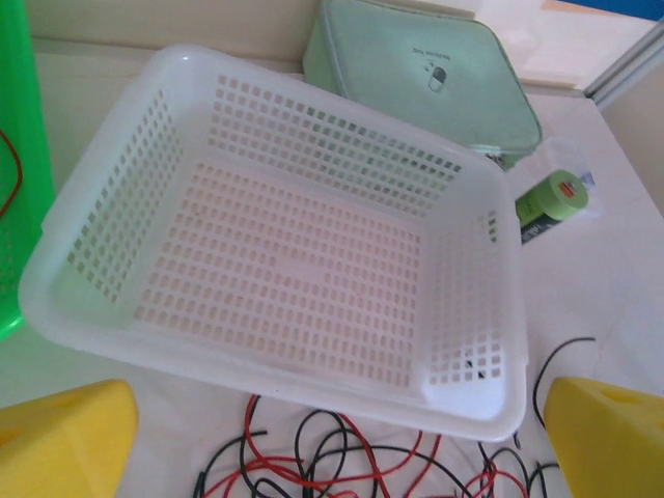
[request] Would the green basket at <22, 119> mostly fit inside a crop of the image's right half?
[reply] No
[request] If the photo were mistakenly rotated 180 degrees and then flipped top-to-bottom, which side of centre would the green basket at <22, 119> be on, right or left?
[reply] Right
